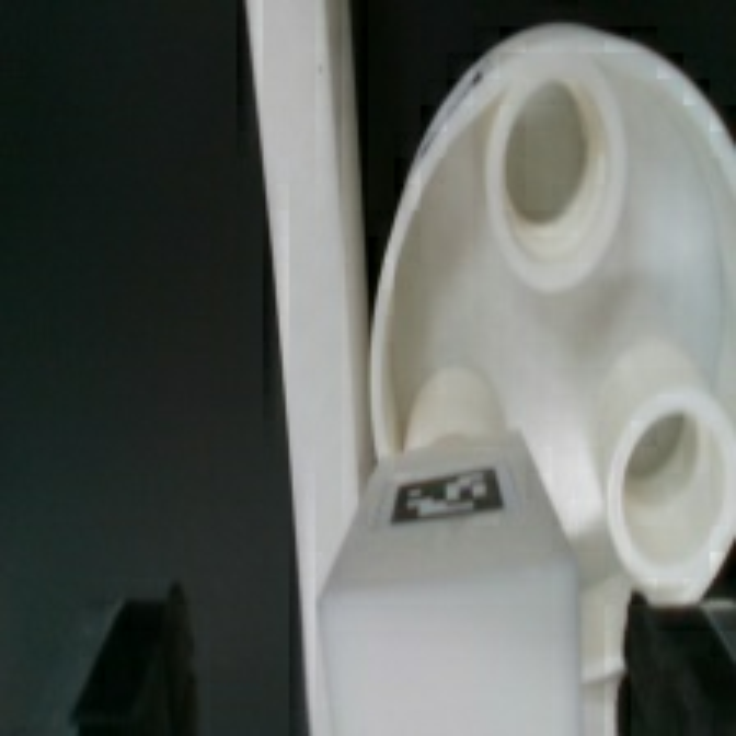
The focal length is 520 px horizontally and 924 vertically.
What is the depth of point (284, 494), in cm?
19.4
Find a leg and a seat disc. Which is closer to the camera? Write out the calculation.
Leg: at (461, 586), depth ≈ 7.1 cm
Seat disc: at (576, 330), depth ≈ 15.6 cm
Depths: 7.1 < 15.6
Answer: leg
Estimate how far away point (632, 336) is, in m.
0.154
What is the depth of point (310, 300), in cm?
14.5
